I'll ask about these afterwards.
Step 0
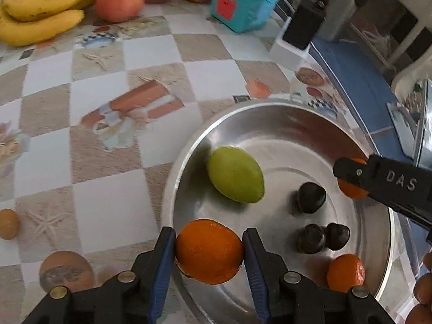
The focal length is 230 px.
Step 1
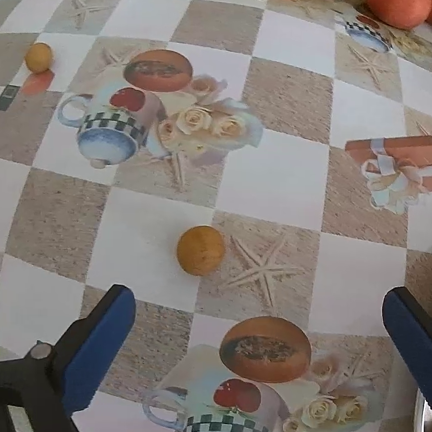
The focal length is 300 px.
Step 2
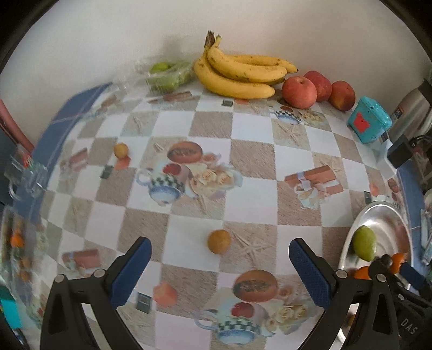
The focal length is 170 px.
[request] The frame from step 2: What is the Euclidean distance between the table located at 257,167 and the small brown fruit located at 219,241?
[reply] They're about 11 cm apart.
